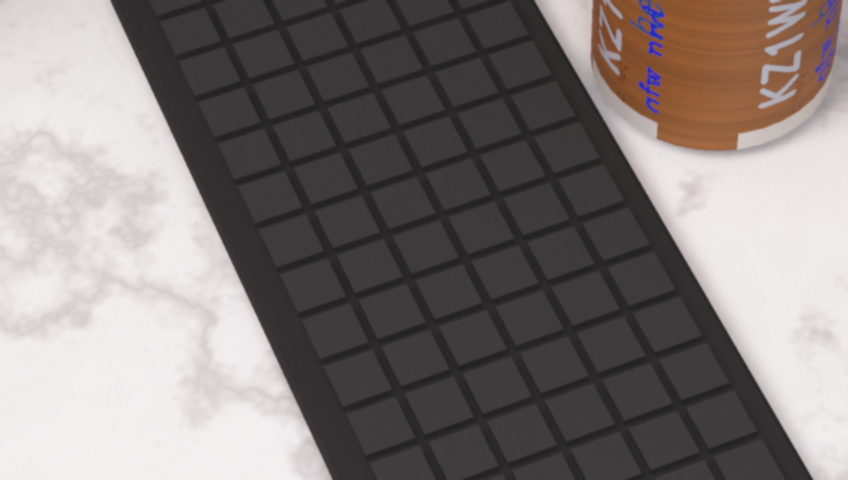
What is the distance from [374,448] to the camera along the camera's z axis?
2.883 feet

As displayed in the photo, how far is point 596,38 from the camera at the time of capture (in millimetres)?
961

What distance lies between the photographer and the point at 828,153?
96.4 centimetres

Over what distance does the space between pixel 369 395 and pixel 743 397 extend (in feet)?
0.37

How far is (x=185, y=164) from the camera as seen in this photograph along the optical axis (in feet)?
3.17

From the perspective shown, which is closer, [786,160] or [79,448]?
[79,448]

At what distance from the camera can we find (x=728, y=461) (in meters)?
0.87

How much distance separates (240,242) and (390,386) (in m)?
0.07

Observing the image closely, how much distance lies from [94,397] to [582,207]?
0.17 metres

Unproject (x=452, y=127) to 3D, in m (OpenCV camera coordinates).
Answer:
(0.009, -0.036, 0.952)

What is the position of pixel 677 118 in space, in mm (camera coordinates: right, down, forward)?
(82, -39, 949)

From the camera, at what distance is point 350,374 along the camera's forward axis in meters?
0.90

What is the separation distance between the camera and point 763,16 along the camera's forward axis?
35.72 inches

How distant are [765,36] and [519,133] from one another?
0.289 ft

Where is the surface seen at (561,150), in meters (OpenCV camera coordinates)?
(0.044, -0.029, 0.946)

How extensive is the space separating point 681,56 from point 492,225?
0.262 ft

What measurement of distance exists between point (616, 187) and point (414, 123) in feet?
0.23

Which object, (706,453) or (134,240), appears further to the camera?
(134,240)

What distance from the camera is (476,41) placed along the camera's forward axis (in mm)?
978

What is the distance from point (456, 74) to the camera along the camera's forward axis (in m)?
0.97
